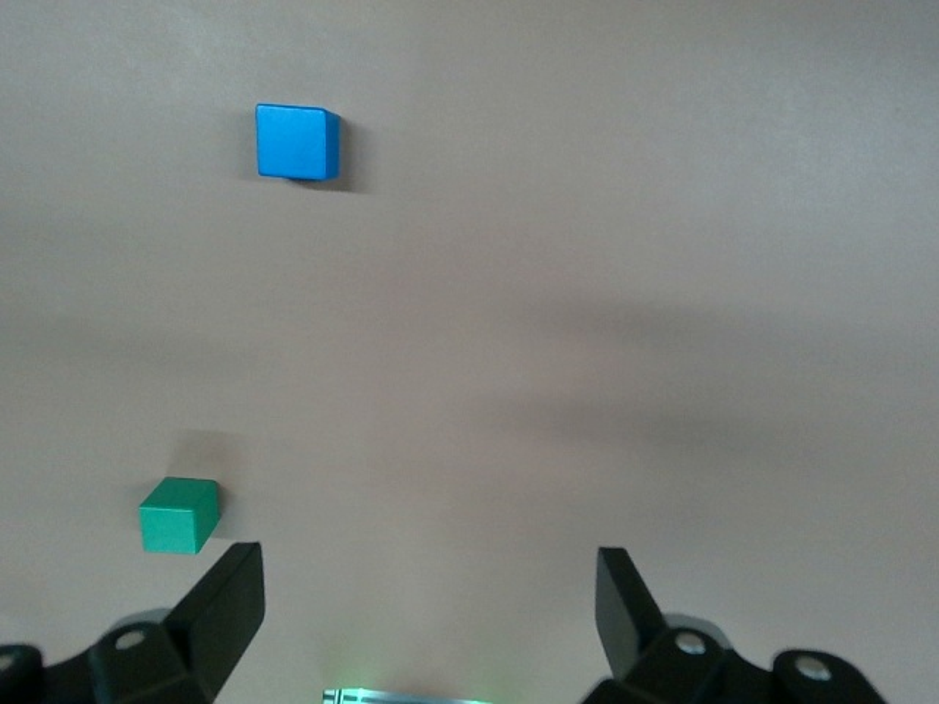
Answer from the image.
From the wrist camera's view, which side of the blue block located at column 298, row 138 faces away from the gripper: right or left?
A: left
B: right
A: left
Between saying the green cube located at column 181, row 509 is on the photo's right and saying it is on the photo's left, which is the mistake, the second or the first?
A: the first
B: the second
A: the first
